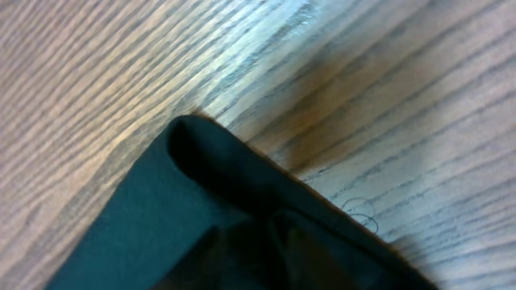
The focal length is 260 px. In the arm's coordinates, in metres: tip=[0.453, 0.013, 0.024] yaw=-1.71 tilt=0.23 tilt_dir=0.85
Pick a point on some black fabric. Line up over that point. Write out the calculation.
Black fabric: pixel (251, 213)
Spot straight below the gripper: (265, 206)
Error right in the picture ≈ -0.006 m
Error up in the picture ≈ -0.005 m
Picture right, in the arm's axes = (cos(yaw), sin(yaw)) = (cos(-1.71), sin(-1.71)) = (-0.139, -0.990)
Picture up, in the arm's axes = (-sin(yaw), cos(yaw)) = (0.990, -0.139)
Move = error right · picture right + error up · picture up = -0.006 · (-0.139, -0.990) + (-0.005) · (0.990, -0.139) = (-0.004, 0.007) m
New position = tip + move = (0.453, 0.013) + (-0.004, 0.007) = (0.449, 0.020) m
Distance to move = √((-0.004)² + 0.007²) = 0.008 m
Lined up before the move (within 0.02 m)? 0.008 < 0.02, so yes
